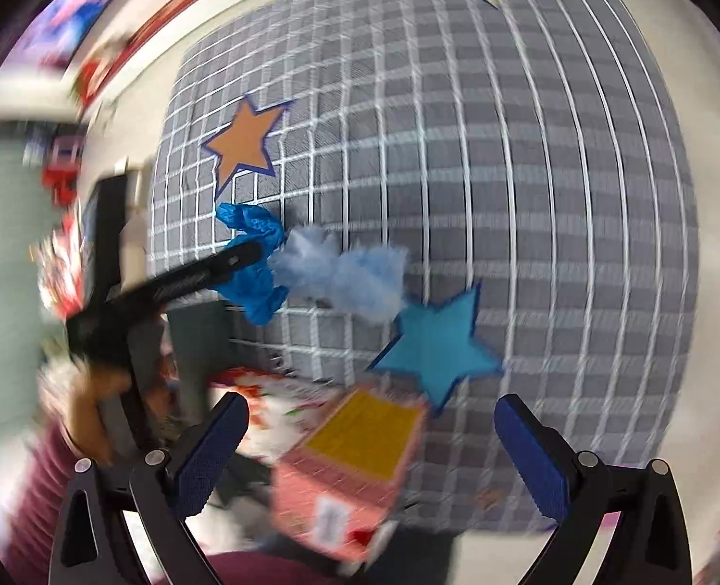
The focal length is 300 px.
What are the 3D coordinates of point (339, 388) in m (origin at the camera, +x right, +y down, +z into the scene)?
(-0.022, 0.101, 0.303)

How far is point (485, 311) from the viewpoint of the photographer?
252mm

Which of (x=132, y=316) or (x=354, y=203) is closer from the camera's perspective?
(x=132, y=316)

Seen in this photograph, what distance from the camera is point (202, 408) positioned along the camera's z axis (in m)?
0.30

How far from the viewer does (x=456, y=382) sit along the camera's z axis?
267 millimetres

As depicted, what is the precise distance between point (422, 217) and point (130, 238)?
1.84m

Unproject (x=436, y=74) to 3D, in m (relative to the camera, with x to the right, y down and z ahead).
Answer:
(0.076, -0.228, 0.240)

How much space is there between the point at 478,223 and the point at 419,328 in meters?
0.11

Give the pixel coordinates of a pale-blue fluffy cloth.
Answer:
(347, 274)

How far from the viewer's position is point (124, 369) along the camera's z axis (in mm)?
144

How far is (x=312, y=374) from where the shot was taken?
32.6cm

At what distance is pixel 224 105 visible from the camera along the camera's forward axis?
1.122 feet

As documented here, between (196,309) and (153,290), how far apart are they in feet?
0.58

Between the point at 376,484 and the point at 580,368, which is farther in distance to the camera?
the point at 580,368

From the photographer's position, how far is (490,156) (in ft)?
0.77

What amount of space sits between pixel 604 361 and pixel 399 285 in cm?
21.9

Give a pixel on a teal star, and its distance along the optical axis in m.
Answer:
(439, 346), 0.272 m

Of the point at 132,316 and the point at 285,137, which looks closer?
the point at 132,316

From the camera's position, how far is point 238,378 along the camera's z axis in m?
0.31
